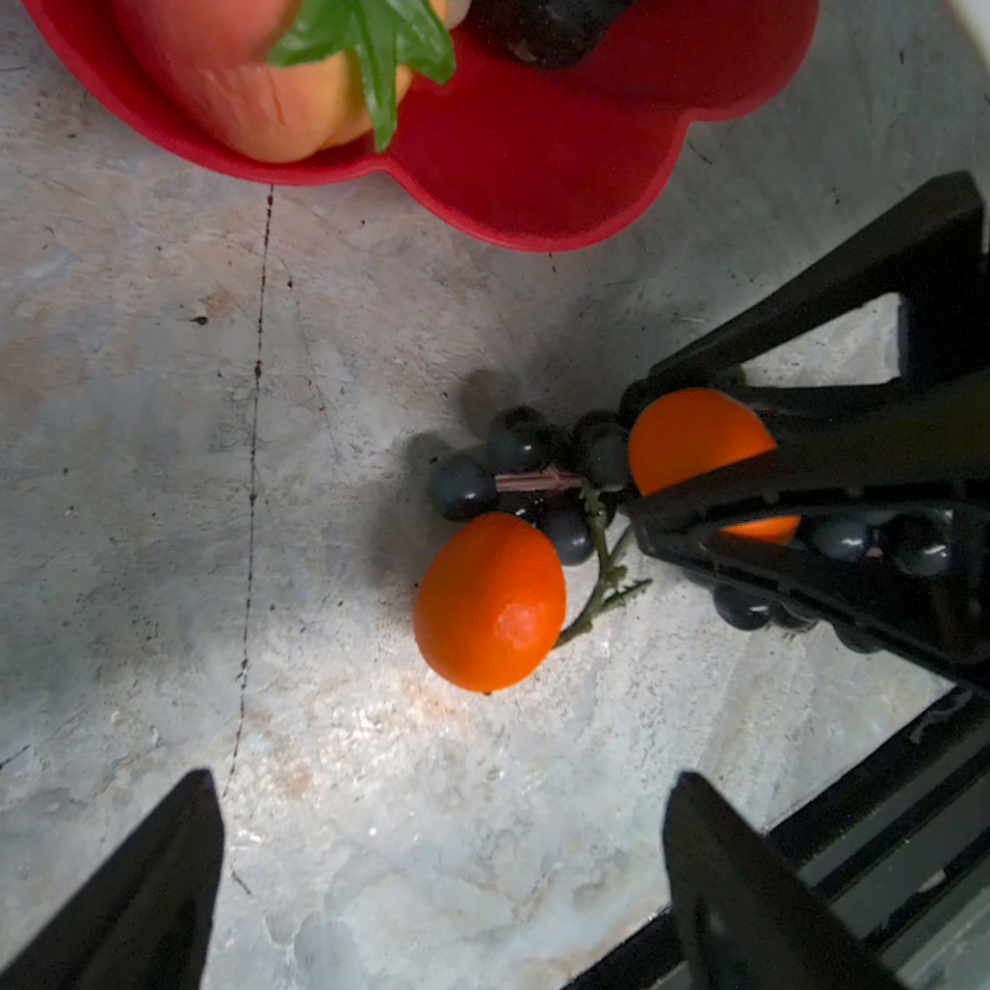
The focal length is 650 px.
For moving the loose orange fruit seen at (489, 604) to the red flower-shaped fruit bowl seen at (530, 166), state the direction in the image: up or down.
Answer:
up
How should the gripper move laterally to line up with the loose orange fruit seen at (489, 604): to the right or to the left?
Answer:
right
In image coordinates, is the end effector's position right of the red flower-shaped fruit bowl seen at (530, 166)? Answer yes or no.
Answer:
no
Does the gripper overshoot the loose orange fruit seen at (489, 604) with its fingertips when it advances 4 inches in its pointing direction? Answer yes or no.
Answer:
yes
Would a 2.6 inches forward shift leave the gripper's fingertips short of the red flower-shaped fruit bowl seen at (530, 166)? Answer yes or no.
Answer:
yes
